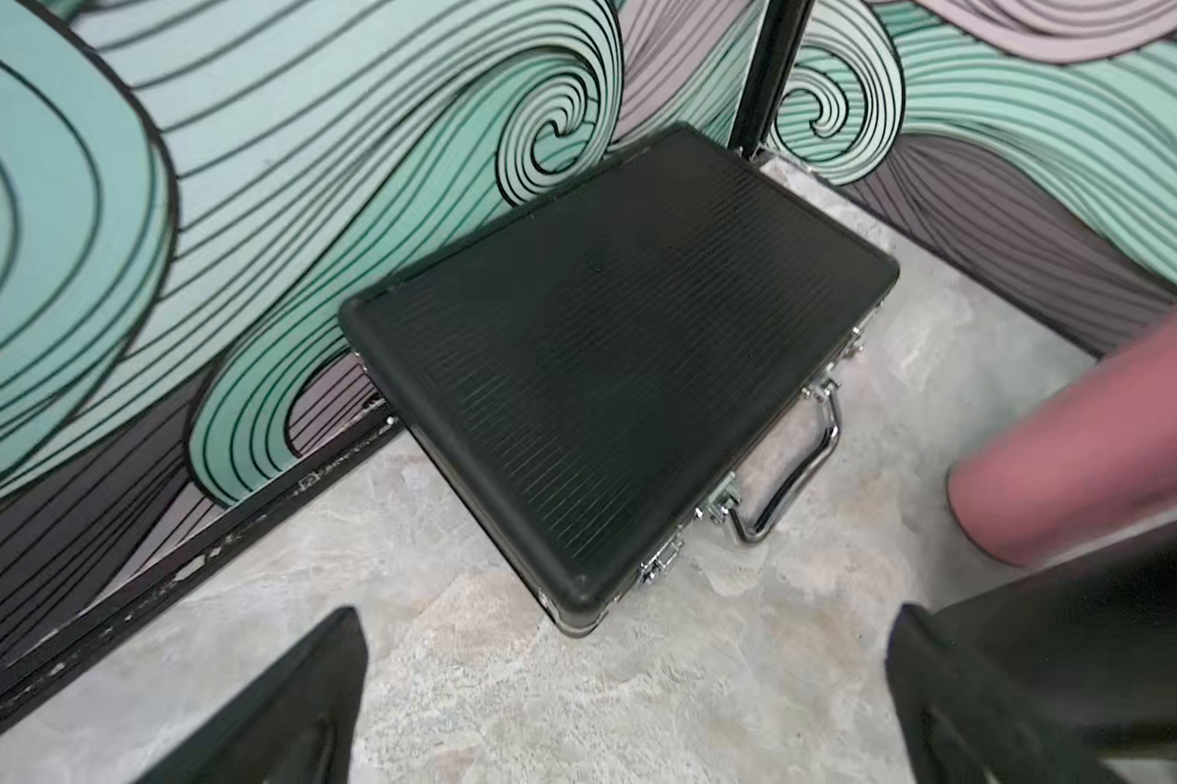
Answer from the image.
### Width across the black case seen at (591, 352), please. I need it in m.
It measures about 0.200 metres.

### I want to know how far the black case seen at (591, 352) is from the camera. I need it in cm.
Depth: 28.8 centimetres.

